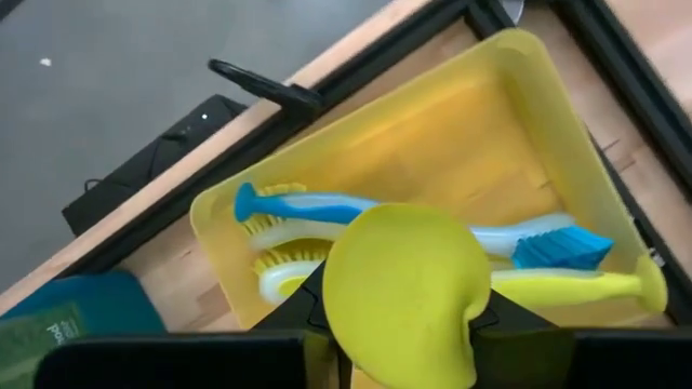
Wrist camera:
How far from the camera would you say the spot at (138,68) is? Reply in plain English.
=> Its depth is about 4.2 feet.
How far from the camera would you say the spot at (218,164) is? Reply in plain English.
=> Its depth is about 1.0 feet.
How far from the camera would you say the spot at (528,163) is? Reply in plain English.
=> Its depth is about 0.9 feet.
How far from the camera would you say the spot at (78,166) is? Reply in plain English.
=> Its depth is about 4.4 feet.
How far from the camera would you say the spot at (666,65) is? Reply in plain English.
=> Its depth is about 0.8 feet.
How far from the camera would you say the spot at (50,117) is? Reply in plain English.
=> Its depth is about 4.5 feet.
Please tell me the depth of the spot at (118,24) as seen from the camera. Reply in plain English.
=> About 4.3 feet from the camera.
